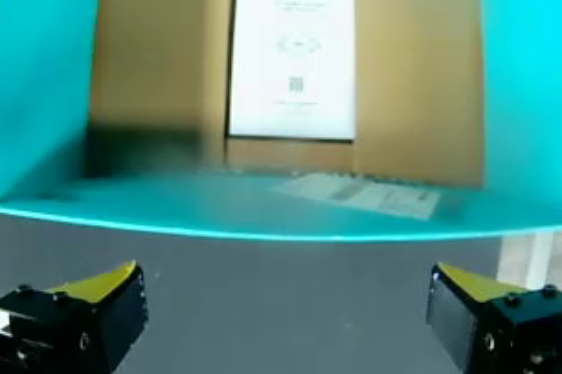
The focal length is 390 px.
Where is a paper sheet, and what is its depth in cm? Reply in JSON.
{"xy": [292, 50], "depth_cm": 34.6}
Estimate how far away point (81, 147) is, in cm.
33.2
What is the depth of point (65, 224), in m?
0.350
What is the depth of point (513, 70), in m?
0.294
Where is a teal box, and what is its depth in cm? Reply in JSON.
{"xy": [13, 68], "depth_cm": 21.9}
